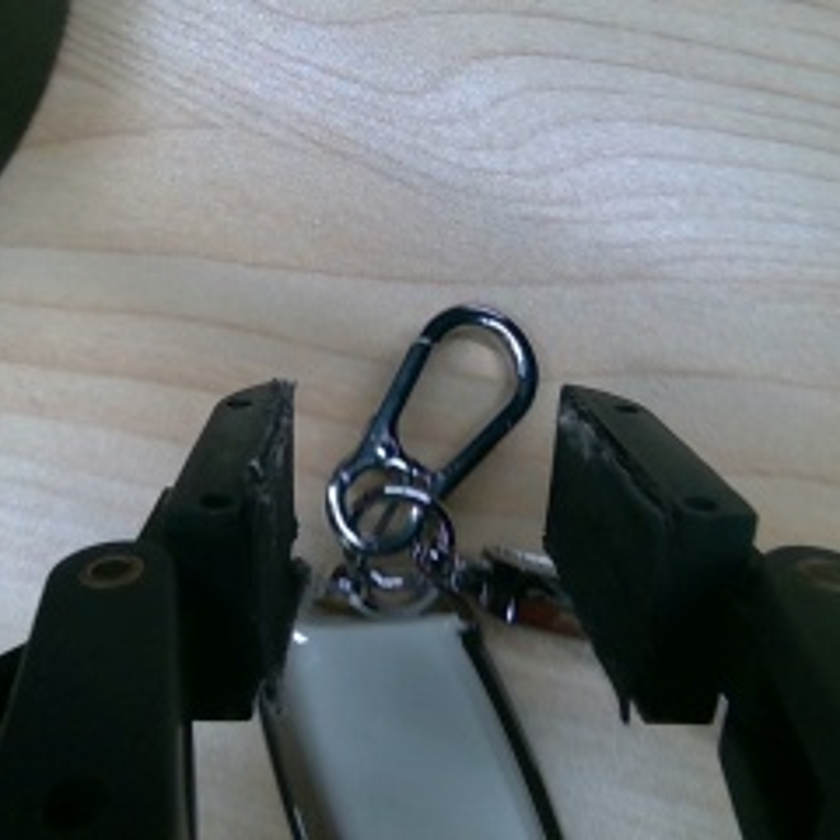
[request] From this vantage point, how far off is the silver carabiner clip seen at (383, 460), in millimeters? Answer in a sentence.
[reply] The silver carabiner clip seen at (383, 460) appears at a camera distance of 127 mm.
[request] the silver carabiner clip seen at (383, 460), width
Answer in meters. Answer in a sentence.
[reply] The width of the silver carabiner clip seen at (383, 460) is 0.019 m.
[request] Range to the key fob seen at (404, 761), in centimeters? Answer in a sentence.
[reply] The camera is separated from the key fob seen at (404, 761) by 11.8 cm.
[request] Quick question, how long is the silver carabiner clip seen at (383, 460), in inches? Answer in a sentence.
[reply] Measured end to end, the silver carabiner clip seen at (383, 460) is approximately 1.8 in.
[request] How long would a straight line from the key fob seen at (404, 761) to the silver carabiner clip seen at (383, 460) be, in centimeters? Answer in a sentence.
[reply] The vector from the key fob seen at (404, 761) to the silver carabiner clip seen at (383, 460) has a length of 4.7 cm.
